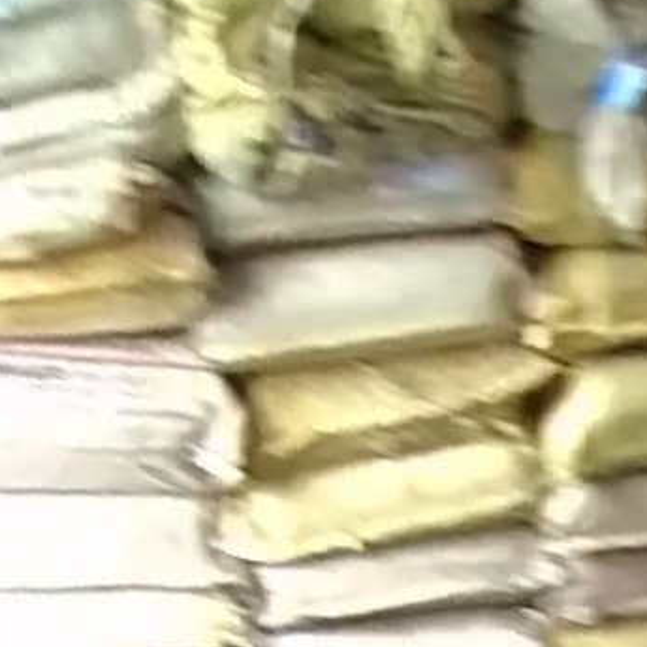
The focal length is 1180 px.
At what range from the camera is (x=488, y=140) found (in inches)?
52.98

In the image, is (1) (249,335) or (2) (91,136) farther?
(1) (249,335)

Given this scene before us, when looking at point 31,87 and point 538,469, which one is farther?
point 538,469

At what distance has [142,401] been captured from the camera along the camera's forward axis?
139.9cm

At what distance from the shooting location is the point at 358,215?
138.9 cm

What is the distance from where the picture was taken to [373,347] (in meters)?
1.46

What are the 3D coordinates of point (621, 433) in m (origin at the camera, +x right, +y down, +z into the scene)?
(0.375, 0.138, 1.456)

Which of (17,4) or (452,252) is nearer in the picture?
(17,4)

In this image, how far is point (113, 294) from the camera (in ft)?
4.49

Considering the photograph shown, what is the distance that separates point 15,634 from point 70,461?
0.873 feet

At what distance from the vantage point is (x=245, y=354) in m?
1.46

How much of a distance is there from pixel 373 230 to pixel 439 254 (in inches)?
3.39

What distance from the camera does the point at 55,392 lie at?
4.558 feet

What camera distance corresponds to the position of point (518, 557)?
1.50m

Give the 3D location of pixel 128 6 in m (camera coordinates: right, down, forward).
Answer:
(-0.206, -0.336, 1.319)

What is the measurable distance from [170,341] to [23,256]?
0.19 metres

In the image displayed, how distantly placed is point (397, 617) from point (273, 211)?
56.3 cm

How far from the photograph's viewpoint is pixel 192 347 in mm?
1411

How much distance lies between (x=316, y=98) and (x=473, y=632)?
2.403 feet

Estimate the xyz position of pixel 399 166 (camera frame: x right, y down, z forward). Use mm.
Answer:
(88, -178, 1366)

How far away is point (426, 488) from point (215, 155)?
489mm
